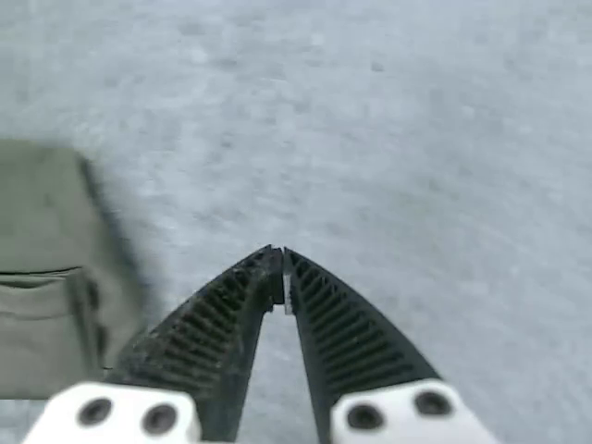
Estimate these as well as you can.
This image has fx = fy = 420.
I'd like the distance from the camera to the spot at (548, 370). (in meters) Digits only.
0.341
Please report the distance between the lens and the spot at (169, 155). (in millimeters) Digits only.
265
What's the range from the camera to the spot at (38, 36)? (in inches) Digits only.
9.7
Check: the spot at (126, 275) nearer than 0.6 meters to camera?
Yep
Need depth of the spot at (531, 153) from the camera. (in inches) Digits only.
13.6
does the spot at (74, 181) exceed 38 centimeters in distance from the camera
Nope
